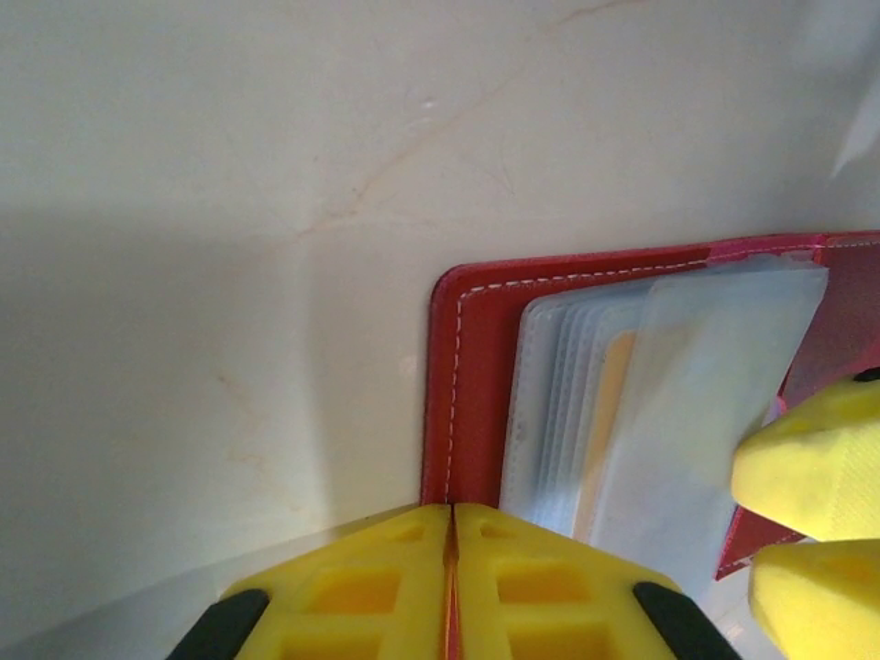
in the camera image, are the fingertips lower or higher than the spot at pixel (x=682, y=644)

higher

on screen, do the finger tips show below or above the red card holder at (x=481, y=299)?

below

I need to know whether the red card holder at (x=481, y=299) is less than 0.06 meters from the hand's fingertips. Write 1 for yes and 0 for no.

1

